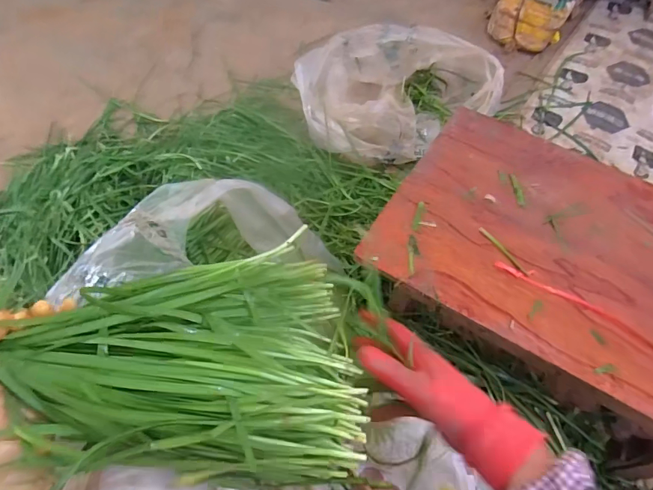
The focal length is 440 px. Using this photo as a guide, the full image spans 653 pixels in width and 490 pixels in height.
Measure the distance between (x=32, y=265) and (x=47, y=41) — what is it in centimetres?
100.7

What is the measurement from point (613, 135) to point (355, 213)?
856 mm

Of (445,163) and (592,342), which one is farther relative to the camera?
(445,163)

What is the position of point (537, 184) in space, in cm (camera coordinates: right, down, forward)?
(34.9, -10.0, 73.6)

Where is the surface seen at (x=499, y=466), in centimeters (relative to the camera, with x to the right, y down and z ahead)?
(13.6, 17.4, 34.9)

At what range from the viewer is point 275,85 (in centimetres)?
142.6

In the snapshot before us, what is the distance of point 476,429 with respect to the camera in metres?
0.35

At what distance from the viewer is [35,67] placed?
1472 millimetres

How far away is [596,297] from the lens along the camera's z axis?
2.071 ft

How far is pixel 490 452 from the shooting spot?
0.35 m

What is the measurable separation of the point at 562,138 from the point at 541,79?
9.62 inches

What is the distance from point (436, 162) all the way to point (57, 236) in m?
0.83

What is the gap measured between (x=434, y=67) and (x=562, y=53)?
19.01 inches

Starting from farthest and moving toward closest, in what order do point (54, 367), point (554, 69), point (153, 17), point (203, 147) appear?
point (153, 17) > point (554, 69) > point (203, 147) > point (54, 367)

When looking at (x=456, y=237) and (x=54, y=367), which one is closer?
(x=54, y=367)

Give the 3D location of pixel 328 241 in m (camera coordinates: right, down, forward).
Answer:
(0.004, -0.008, 1.037)

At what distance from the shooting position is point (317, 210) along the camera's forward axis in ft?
3.54

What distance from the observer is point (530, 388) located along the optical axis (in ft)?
2.36

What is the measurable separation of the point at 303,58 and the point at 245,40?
1.848 ft

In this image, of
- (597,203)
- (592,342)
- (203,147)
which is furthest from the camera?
(203,147)

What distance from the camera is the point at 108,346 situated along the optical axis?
1.163ft

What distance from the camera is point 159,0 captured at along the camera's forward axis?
5.738ft

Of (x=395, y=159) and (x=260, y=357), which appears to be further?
(x=395, y=159)
